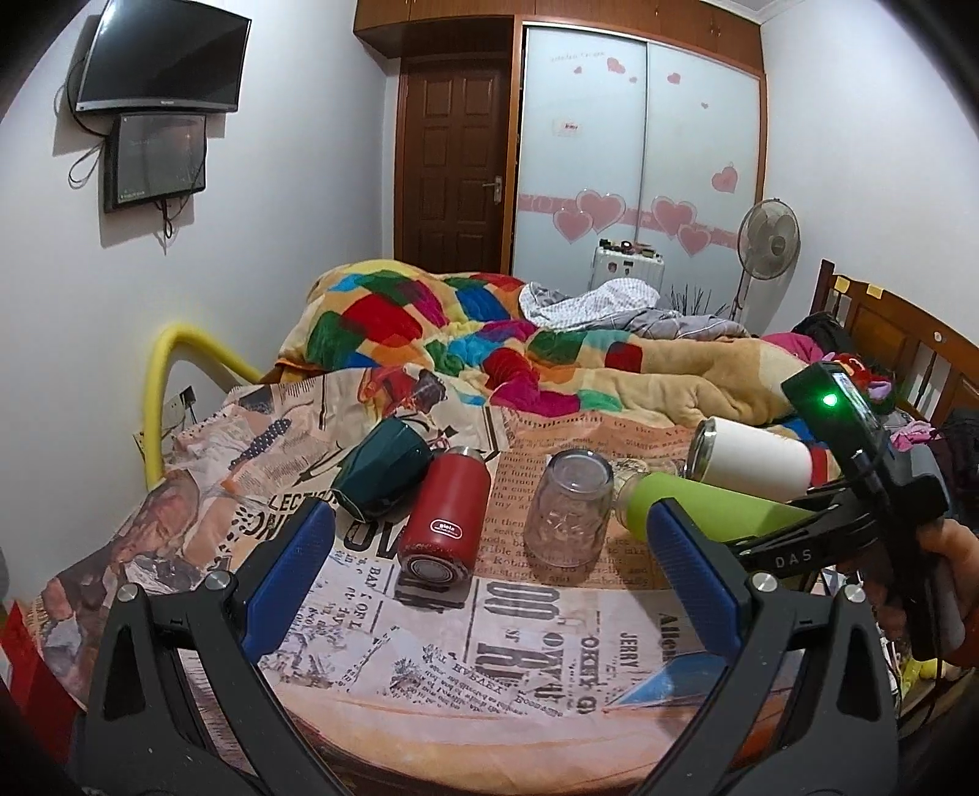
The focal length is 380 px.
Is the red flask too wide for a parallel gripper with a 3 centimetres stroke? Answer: yep
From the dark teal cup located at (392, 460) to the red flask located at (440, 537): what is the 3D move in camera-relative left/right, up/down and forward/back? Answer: right: 5.1 centimetres, then down: 4.4 centimetres, then back: 6.8 centimetres
